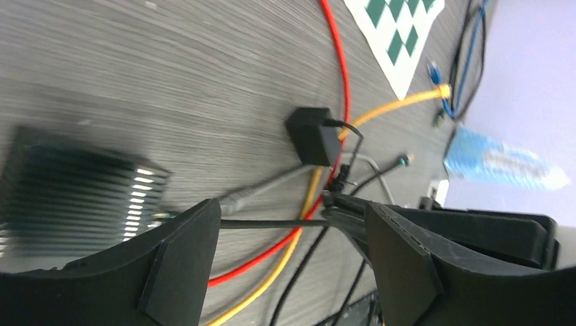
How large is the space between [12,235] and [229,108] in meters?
0.141

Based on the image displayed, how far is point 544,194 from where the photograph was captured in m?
0.702

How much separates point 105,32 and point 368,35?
0.891ft

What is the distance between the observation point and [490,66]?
78.5 centimetres

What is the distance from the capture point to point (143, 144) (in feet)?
0.622

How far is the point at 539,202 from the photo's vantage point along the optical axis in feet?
2.319

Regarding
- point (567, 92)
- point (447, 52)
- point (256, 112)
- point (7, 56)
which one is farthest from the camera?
point (567, 92)

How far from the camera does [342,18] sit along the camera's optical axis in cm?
30.8

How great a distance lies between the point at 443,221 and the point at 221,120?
6.39 inches

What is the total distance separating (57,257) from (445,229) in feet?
0.676

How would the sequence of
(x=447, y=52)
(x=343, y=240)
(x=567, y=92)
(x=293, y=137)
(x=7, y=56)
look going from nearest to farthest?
(x=7, y=56), (x=293, y=137), (x=343, y=240), (x=447, y=52), (x=567, y=92)

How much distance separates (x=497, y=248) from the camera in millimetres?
173

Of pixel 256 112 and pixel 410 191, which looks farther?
pixel 410 191

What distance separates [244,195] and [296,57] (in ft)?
0.411

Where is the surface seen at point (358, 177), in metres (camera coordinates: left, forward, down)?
(-0.093, 0.411, 0.020)

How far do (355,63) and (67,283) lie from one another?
337 millimetres

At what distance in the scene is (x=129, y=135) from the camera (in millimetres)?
182

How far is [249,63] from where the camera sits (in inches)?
9.24

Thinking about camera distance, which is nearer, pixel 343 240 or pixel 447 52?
pixel 343 240

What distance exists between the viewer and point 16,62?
13.9 centimetres

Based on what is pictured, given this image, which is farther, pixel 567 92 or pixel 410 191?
pixel 567 92

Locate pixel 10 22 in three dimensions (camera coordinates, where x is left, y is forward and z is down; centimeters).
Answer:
(11.7, 13.5, -5.9)

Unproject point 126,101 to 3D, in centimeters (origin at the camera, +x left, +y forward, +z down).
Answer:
(9.0, 17.7, -3.4)
